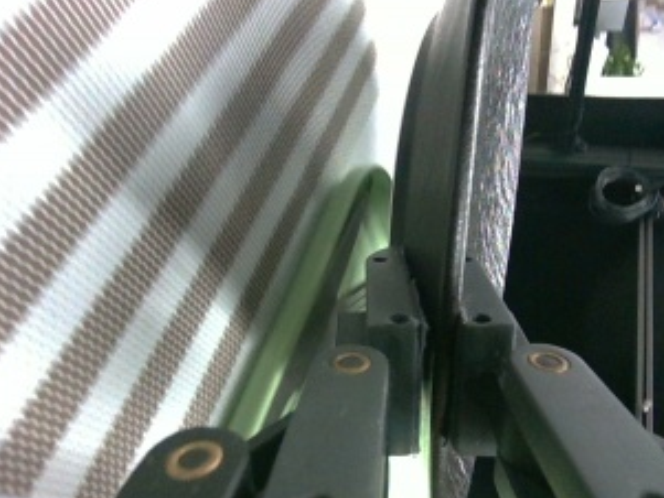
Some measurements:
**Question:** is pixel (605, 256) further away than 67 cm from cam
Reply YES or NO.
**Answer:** YES.

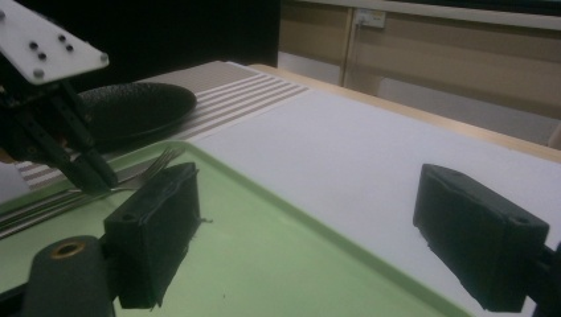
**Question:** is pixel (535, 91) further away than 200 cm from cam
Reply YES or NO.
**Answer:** NO.

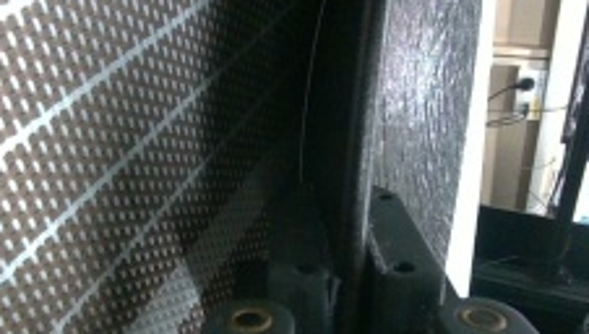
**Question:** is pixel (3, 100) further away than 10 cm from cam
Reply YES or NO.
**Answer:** NO.

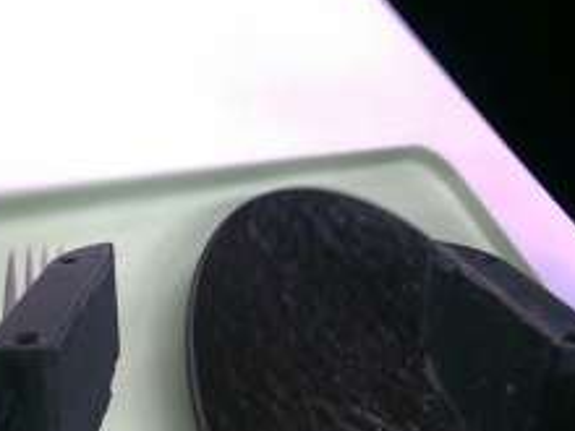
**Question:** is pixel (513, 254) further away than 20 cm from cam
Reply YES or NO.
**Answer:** YES.

